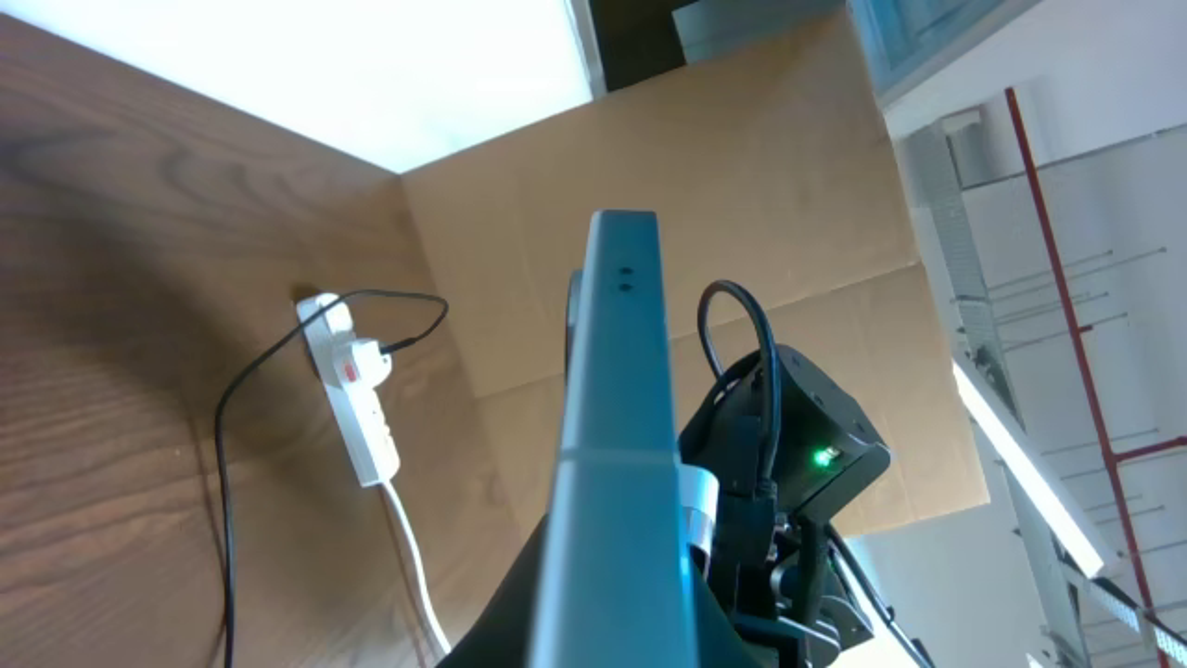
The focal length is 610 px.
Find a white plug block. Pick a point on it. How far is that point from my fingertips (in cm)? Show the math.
Where the fingertips would meet: at (592, 548), depth ≈ 9.5 cm
White plug block: at (353, 362), depth ≈ 59.9 cm
Ahead = object depth − fingertip depth = 59.9 − 9.5 = 50.4 cm
Right of the fingertips ≈ -24.3 cm
Down from the fingertips ≈ -0.6 cm
Straight-line distance = √(ahead² + right² + down²) = √(50.4² + (-24.3)² + (-0.6)²) = 56.0 cm
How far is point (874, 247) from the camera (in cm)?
95.6
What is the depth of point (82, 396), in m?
0.363
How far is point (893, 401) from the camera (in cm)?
98.1
